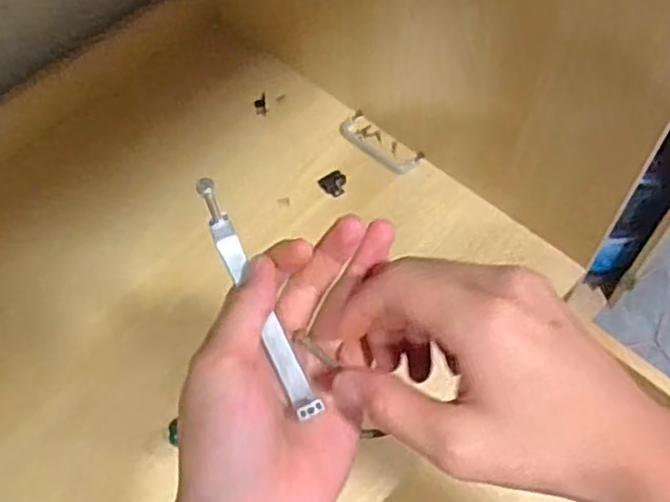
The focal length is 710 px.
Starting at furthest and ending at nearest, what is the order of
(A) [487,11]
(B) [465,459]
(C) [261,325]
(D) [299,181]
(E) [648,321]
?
(E) [648,321]
(D) [299,181]
(A) [487,11]
(C) [261,325]
(B) [465,459]

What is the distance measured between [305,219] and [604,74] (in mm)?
339

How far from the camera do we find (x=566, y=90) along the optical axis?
0.59 meters

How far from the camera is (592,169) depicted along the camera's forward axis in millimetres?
638

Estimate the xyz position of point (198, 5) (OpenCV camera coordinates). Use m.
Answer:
(-0.174, -0.313, 0.898)

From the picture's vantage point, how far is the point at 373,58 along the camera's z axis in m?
0.75

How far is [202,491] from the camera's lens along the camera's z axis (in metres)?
0.27

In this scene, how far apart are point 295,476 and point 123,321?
471 millimetres

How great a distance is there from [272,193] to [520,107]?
286 mm

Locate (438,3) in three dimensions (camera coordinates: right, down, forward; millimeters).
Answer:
(92, -220, 625)

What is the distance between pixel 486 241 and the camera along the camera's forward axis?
75.0 centimetres

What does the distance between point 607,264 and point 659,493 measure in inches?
43.80

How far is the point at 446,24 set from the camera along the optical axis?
638 mm

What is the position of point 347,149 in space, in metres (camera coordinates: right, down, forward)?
(0.015, -0.116, 0.807)

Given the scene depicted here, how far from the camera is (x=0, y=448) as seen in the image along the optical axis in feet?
2.13

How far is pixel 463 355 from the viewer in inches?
10.11

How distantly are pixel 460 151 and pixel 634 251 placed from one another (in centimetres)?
64.8

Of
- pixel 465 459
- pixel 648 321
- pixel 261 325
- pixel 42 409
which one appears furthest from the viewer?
pixel 648 321

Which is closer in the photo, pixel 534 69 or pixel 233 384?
pixel 233 384

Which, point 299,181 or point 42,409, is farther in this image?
point 299,181

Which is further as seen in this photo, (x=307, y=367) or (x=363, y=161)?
(x=363, y=161)

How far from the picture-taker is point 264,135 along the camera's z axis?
824 mm

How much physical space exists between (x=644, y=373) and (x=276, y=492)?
0.55m
